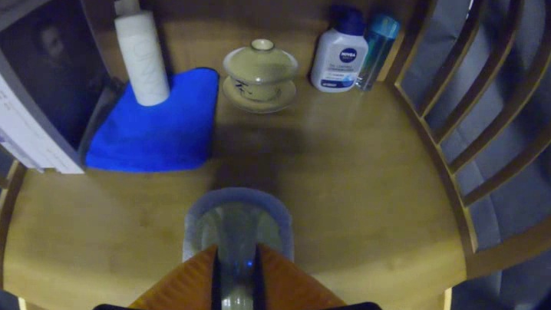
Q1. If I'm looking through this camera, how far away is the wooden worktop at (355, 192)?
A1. 236 mm.

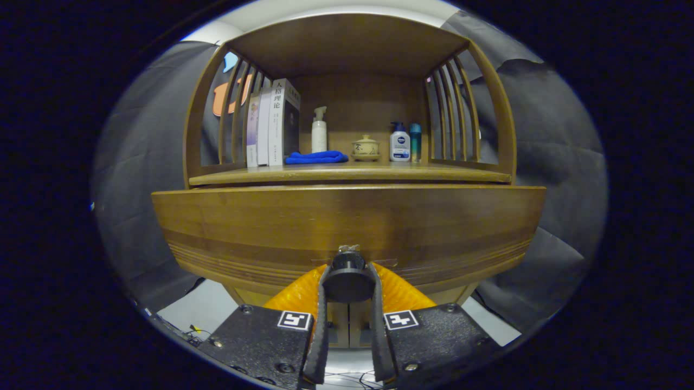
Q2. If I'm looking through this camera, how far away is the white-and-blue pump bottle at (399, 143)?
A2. 479 mm.

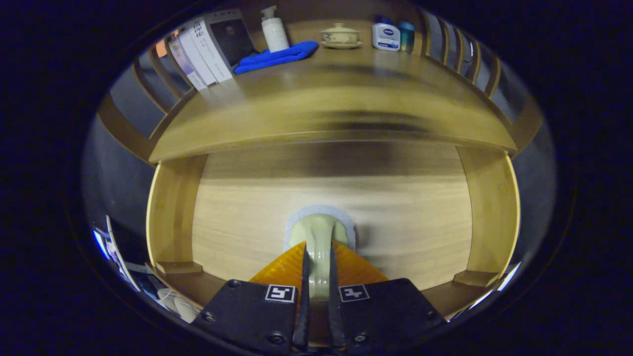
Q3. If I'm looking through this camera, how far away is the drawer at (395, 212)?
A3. 182 mm.

